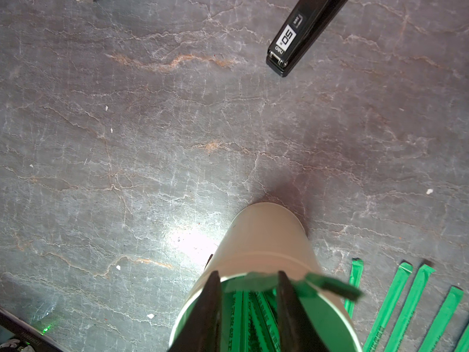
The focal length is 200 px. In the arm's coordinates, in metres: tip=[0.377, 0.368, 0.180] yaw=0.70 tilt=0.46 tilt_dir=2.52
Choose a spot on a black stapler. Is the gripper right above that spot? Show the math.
Black stapler: at (301, 33)
Going straight down, the gripper lands at: (253, 275)
Error right in the picture ≈ 0.037 m
Error up in the picture ≈ 0.183 m
Picture right, in the arm's axes = (cos(yaw), sin(yaw)) = (cos(0.70), sin(0.70)) = (0.765, 0.644)
Picture up, in the arm's axes = (-sin(yaw), cos(yaw)) = (-0.644, 0.765)
Move = error right * picture right + error up * picture up = 0.037 * (0.765, 0.644) + 0.183 * (-0.644, 0.765) = (-0.090, 0.164) m
Target = tip + move = (0.377, 0.368) + (-0.090, 0.164) = (0.287, 0.532) m
Length of the move = sqrt((-0.090)^2 + 0.164^2) = 0.187 m
Lined up (within 0.02 m)? 0.187 >= 0.02, so no
